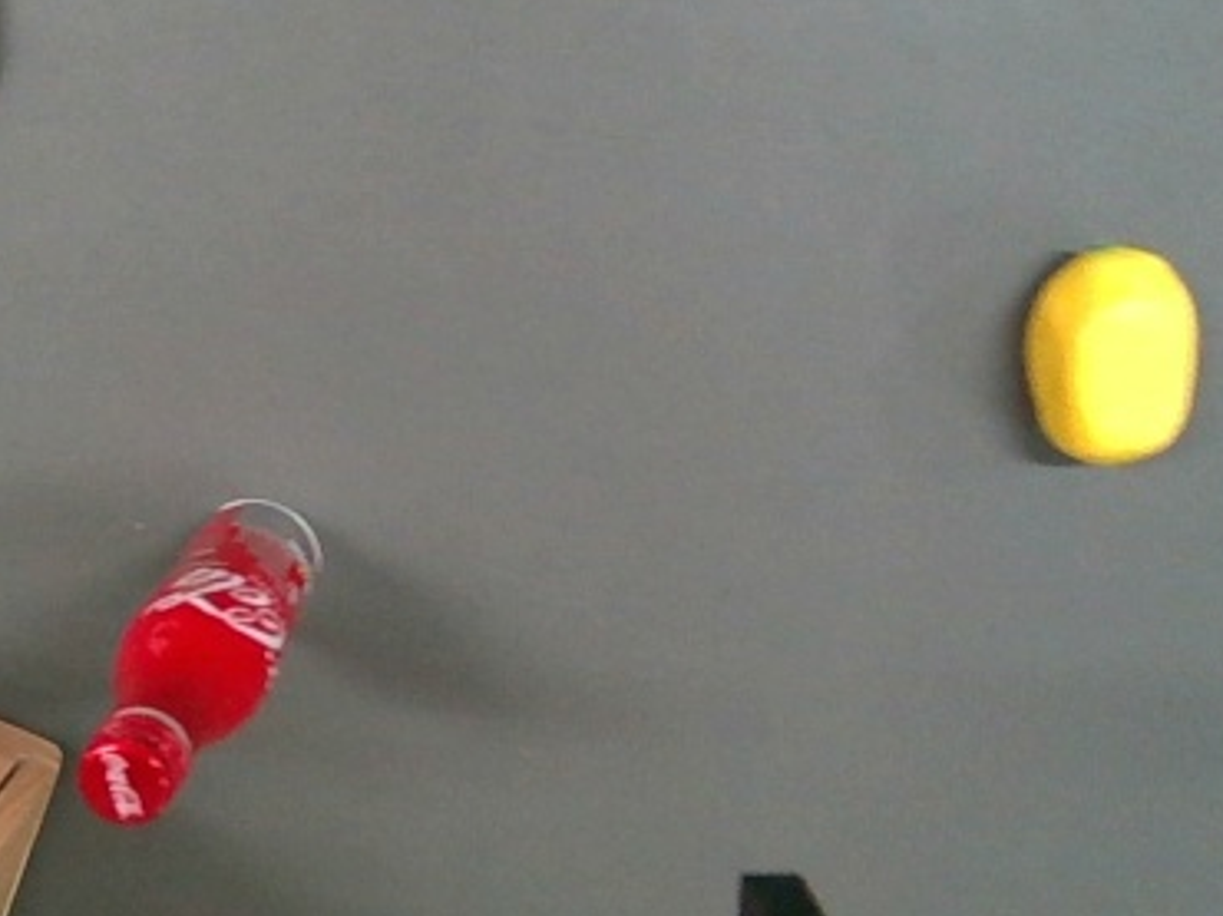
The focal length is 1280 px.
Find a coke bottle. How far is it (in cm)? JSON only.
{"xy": [203, 643], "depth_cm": 41.9}
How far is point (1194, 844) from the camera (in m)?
0.548
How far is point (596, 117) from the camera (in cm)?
47.9
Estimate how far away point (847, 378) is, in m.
0.501
